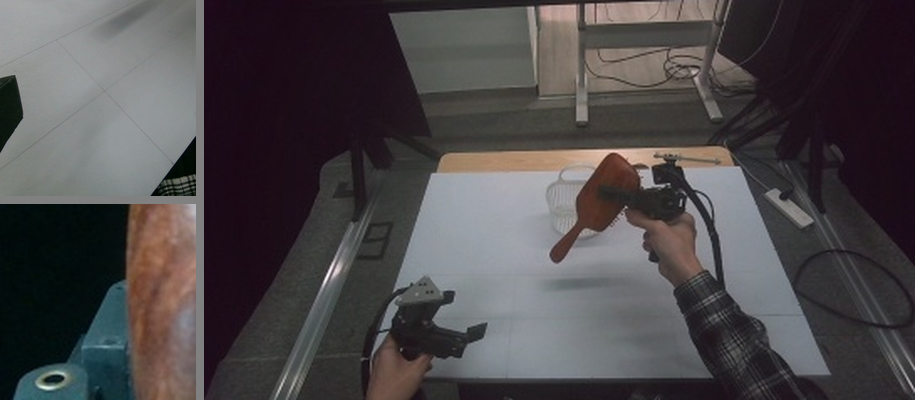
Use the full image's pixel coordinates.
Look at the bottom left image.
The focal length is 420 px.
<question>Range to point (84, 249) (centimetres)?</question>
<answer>125.6 centimetres.</answer>
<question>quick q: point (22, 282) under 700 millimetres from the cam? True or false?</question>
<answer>False.</answer>
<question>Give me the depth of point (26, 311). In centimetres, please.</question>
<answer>124.1 centimetres.</answer>
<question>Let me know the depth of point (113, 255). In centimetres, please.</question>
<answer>129.5 centimetres.</answer>
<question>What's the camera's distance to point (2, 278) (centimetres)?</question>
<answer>119.5 centimetres.</answer>
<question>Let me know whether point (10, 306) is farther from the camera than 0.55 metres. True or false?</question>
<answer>True.</answer>
